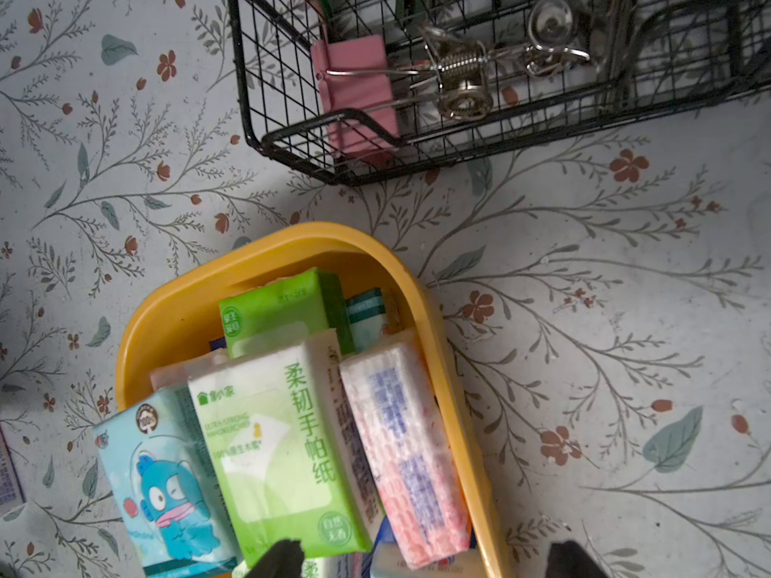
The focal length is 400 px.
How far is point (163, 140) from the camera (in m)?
0.270
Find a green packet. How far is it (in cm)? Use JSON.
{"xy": [273, 412], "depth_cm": 14.7}
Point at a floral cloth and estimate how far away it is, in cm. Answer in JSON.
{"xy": [728, 295], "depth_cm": 18.0}
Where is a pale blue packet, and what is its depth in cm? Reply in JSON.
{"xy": [149, 442], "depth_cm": 16.4}
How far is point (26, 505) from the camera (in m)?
0.336
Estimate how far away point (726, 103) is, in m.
0.176
